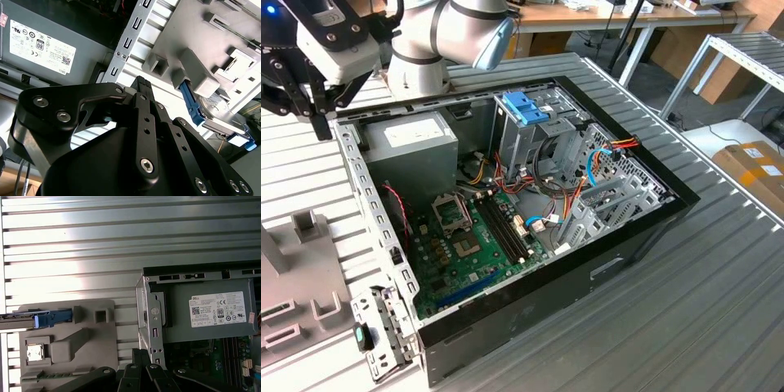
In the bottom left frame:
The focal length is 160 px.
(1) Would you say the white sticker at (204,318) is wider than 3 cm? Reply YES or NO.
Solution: YES.
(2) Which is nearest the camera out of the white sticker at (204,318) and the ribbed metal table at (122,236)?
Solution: The white sticker.
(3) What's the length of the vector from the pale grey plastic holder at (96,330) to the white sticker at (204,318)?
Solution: 23.5 cm.
